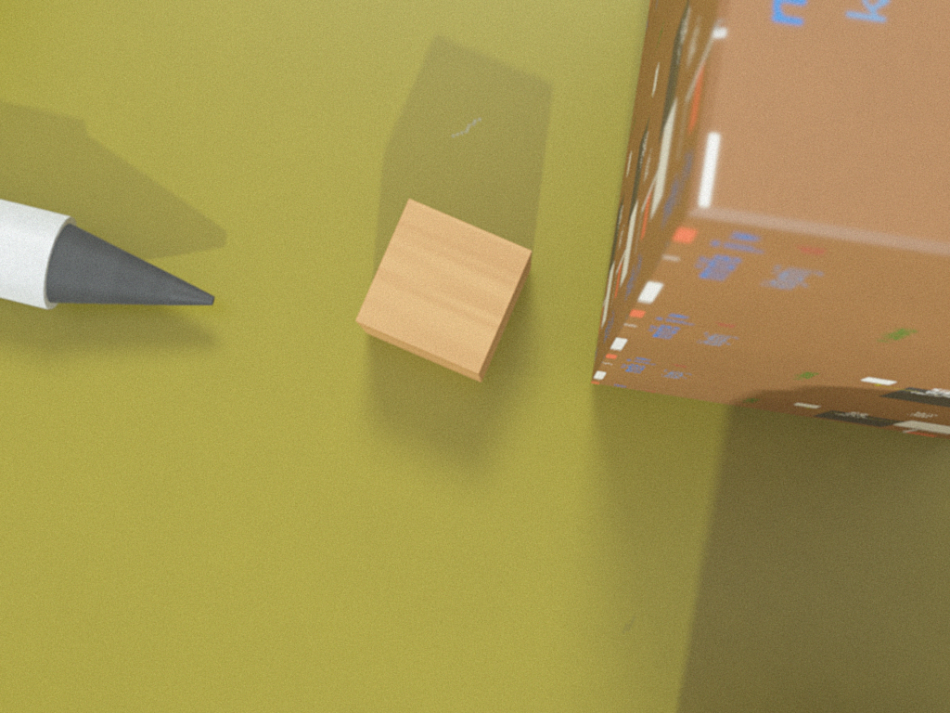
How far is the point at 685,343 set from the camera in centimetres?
23.8

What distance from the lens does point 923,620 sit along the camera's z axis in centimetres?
33.3

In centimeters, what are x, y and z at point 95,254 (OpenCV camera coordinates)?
(-6.9, -1.8, 32.8)

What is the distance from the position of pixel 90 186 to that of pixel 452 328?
0.260ft

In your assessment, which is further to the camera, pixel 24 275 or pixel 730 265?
pixel 24 275

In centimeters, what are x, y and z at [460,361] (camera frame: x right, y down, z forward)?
(-0.3, 0.1, 31.5)

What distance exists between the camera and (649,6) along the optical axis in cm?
33.8

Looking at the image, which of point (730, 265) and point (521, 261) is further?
point (521, 261)

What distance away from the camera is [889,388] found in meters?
0.255

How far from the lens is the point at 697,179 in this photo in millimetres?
140

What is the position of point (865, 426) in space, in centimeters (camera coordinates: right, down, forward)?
(7.2, 1.3, 33.6)

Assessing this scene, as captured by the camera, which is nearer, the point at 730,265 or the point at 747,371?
the point at 730,265

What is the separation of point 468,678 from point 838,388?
0.335 ft

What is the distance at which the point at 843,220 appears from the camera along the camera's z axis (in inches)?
5.48

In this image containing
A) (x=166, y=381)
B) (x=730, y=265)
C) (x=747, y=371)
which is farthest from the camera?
(x=166, y=381)

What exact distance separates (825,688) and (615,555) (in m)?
0.045

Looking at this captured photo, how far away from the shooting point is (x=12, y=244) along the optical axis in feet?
1.066

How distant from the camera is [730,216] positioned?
0.140m

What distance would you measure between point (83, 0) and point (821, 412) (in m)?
0.159

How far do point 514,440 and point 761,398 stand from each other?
0.051m

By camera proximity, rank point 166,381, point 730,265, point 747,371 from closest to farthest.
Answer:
point 730,265, point 747,371, point 166,381

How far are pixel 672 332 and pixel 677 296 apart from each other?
0.121ft

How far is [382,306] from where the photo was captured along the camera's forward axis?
0.316 metres
